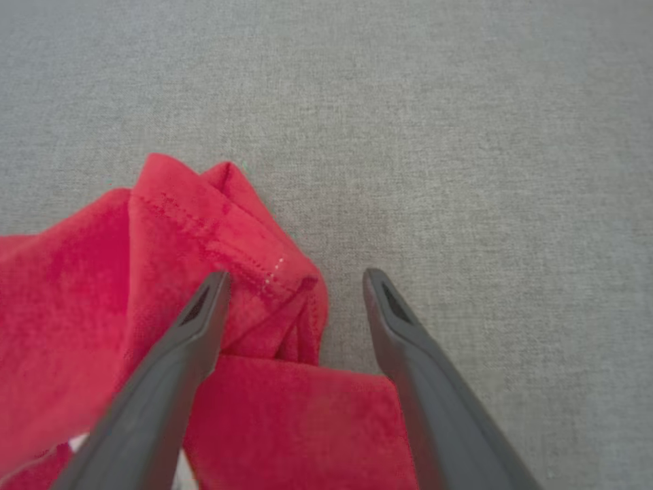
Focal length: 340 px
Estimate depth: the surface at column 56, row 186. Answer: ~15.3 cm
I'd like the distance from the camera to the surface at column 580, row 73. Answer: ~17.1 cm
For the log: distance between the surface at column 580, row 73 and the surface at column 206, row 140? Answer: ~18.6 cm
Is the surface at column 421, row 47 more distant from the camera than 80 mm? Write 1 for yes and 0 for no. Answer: 1
